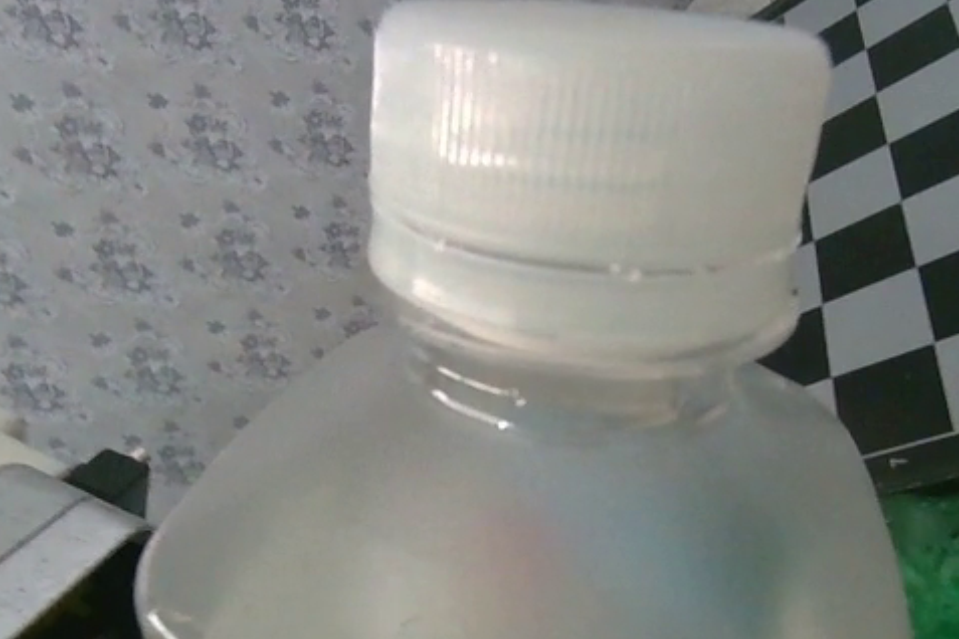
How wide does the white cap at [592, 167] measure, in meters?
0.03 m.
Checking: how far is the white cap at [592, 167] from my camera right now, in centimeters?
6 cm.
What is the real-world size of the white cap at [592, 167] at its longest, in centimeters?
4 cm.
